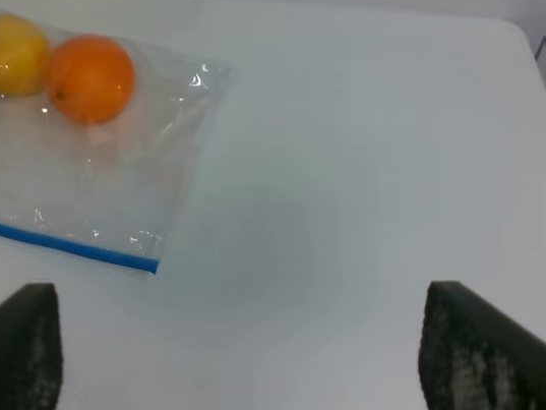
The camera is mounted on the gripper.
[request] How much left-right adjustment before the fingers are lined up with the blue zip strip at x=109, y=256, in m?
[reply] Left by 0.074 meters.
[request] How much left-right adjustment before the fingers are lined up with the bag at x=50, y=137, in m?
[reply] Left by 0.136 meters.
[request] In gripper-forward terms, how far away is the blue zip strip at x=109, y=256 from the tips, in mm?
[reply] Approx. 285 millimeters.
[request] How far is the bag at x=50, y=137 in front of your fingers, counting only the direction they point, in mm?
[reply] Approx. 400 millimeters.
